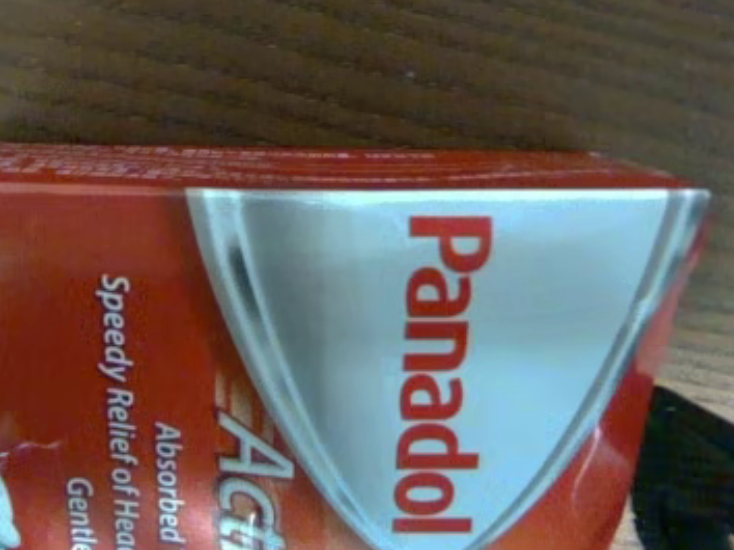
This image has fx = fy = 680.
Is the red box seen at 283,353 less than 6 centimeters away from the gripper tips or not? yep
